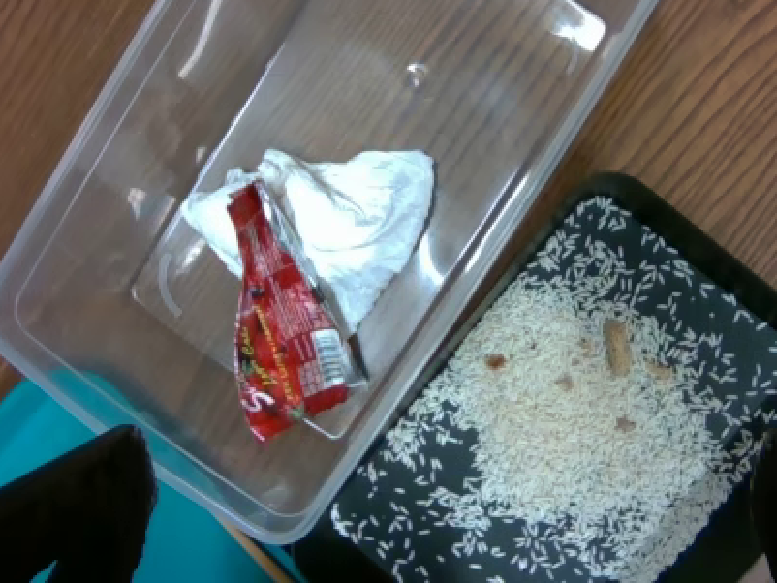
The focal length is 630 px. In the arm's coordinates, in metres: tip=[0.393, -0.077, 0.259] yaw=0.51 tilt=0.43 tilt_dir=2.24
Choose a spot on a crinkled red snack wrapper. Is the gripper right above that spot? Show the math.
Crinkled red snack wrapper: pixel (293, 357)
Where the gripper would land: (486, 291)
Gap right in the picture ≈ -0.104 m
Gap up in the picture ≈ -0.035 m
Picture right, in the arm's axes = (cos(yaw), sin(yaw)) = (cos(0.51), sin(0.51)) = (0.873, 0.488)
Picture up, in the arm's axes = (-sin(yaw), cos(yaw)) = (-0.488, 0.873)
Move = gap right × picture right + gap up × picture up = -0.104 × (0.873, 0.488) + (-0.035) × (-0.488, 0.873) = (-0.074, -0.081) m
Goal = tip + move = (0.393, -0.077) + (-0.074, -0.081) = (0.319, -0.158) m
Length of the move = √((-0.074)² + (-0.081)²) = 0.110 m
Lined up (within 0.02 m)? 0.110 ≥ 0.02, so no
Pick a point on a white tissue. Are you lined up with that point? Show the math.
White tissue: pixel (359, 202)
Where the gripper would land: (486, 291)
Gap right in the picture ≈ -0.069 m
Gap up in the picture ≈ 0.050 m
Picture right, in the arm's axes = (cos(yaw), sin(yaw)) = (cos(0.51), sin(0.51)) = (0.873, 0.488)
Picture up, in the arm's axes = (-sin(yaw), cos(yaw)) = (-0.488, 0.873)
Move = gap right × picture right + gap up × picture up = -0.069 × (0.873, 0.488) + 0.050 × (-0.488, 0.873) = (-0.085, 0.010) m
Goal = tip + move = (0.393, -0.077) + (-0.085, 0.010) = (0.308, -0.067) m
Length of the move = √((-0.085)² + 0.010²) = 0.086 m
Lined up (within 0.02 m)? 0.086 ≥ 0.02, so no
